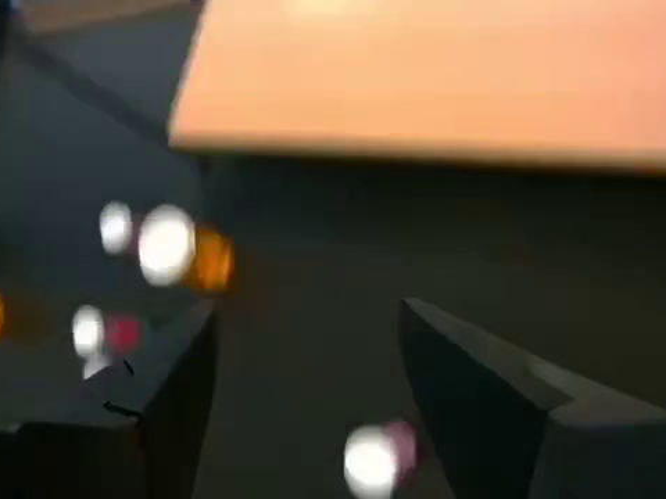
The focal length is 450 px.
how far sideways is the white cap near (165, 247) from the tool tip
I need it in centimetres.
Answer:
7.1 cm left.
Tell me how much farther the gripper must advance to line up with the white cap near (165, 247). I need it in centimetres.
Answer:
13.5 cm.
